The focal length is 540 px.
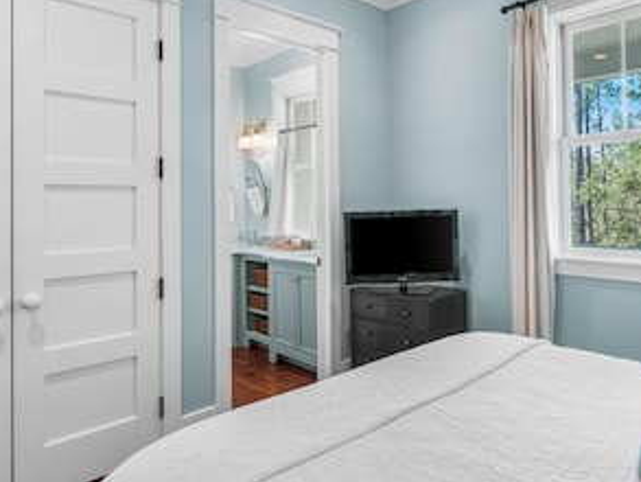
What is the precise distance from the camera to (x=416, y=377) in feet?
5.95

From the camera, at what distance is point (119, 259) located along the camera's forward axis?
2890mm

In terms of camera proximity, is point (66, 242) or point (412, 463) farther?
point (66, 242)

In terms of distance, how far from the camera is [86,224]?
9.20 feet

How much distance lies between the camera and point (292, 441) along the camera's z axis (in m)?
1.42

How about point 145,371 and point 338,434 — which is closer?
point 338,434

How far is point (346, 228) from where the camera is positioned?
11.7ft

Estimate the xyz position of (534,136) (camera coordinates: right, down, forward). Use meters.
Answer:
(1.26, -0.61, 2.91)

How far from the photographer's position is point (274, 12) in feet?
11.0

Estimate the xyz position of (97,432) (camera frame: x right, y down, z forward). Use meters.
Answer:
(-1.00, 0.89, 2.90)

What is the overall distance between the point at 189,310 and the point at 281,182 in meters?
2.40

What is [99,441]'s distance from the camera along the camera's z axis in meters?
2.91

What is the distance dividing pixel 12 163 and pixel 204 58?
3.50 feet

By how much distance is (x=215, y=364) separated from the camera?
3259mm

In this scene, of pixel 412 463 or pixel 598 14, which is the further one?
pixel 598 14

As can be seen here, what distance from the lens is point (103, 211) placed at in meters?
2.85

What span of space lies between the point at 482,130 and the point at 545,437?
2.36 m

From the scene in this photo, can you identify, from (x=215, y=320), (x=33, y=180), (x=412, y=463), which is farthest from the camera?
(x=215, y=320)

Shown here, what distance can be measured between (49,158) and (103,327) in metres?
0.82

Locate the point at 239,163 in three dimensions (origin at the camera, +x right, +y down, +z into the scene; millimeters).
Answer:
(-754, -827, 5781)

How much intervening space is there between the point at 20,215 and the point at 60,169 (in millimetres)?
252

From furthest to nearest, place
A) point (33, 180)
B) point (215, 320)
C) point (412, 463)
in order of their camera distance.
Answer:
point (215, 320)
point (33, 180)
point (412, 463)

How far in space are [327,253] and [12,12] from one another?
2.14m
